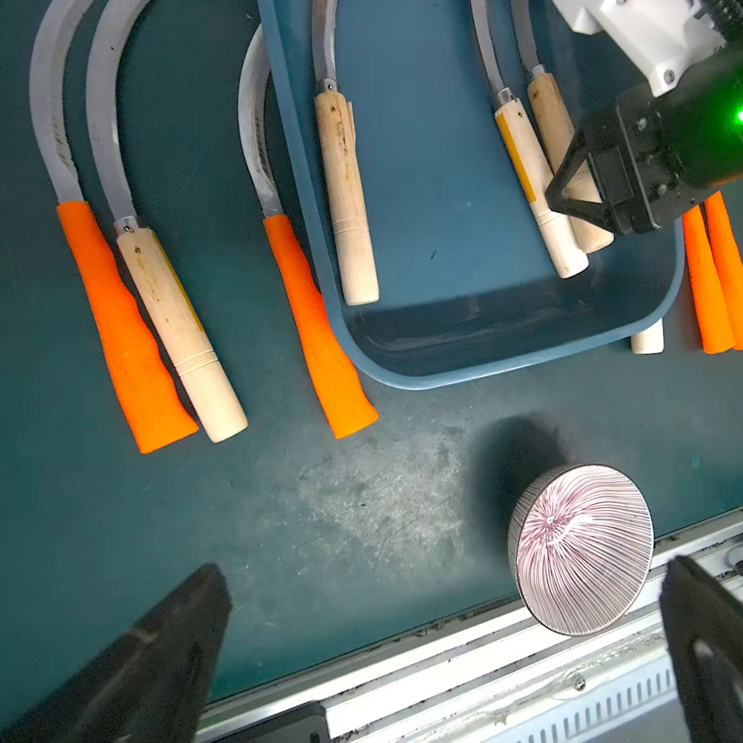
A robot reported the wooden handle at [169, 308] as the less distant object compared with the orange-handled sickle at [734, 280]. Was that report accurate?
yes
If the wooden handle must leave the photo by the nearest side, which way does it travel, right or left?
left
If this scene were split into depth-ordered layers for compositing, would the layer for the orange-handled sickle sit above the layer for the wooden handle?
no
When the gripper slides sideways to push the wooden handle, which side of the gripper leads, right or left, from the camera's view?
left
